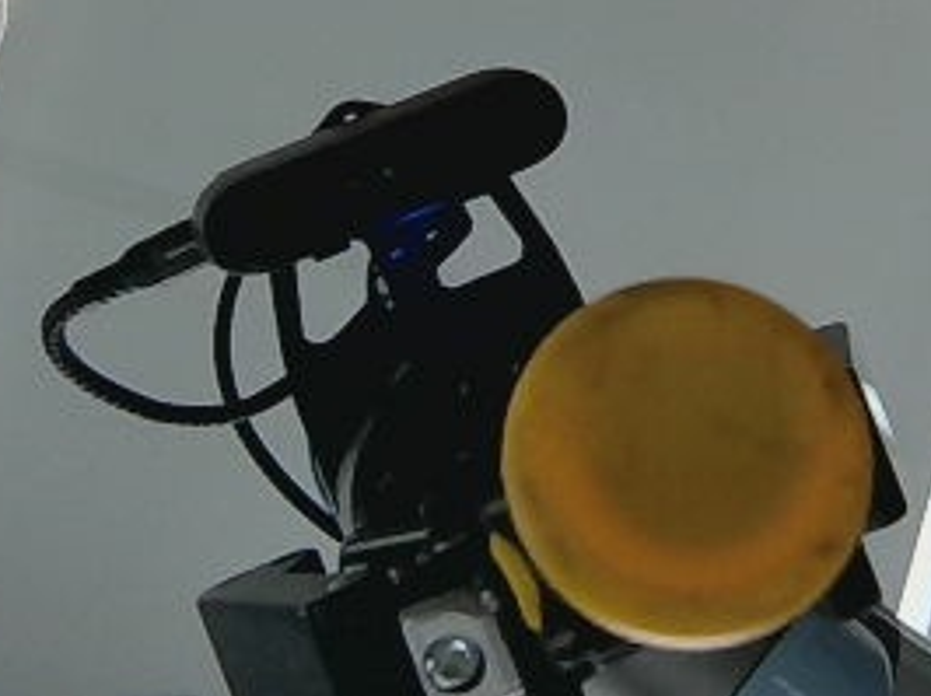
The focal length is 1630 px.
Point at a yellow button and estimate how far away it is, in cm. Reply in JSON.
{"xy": [691, 452], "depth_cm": 16.8}
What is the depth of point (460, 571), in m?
0.269
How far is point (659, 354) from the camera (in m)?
0.172
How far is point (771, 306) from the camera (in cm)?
17.5
